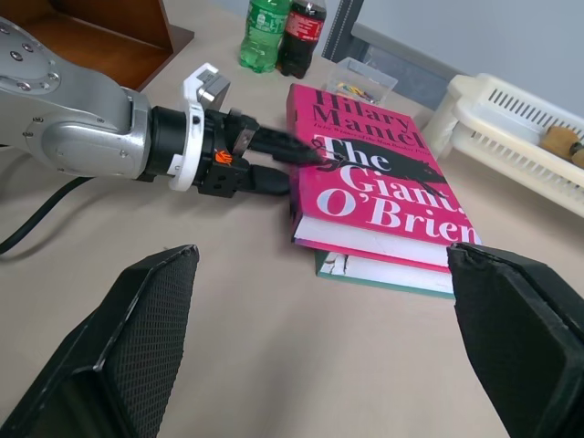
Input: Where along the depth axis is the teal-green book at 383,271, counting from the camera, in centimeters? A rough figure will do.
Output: 32 centimeters
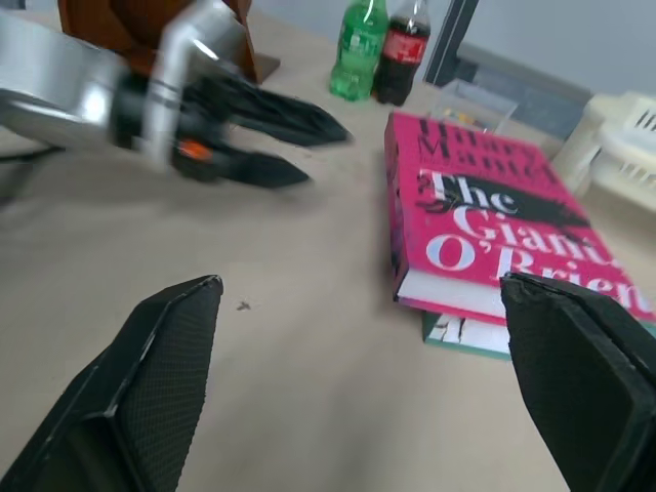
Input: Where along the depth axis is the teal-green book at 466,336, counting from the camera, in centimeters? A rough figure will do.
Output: 27 centimeters
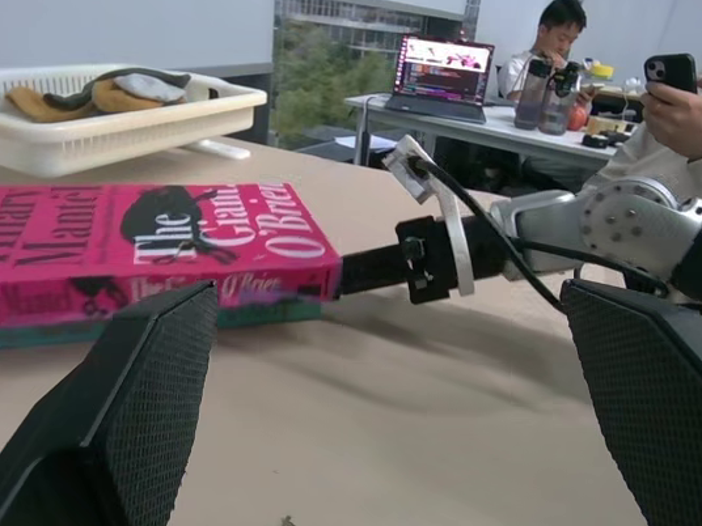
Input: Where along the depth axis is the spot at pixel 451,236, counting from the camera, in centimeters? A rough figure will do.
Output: 34 centimeters
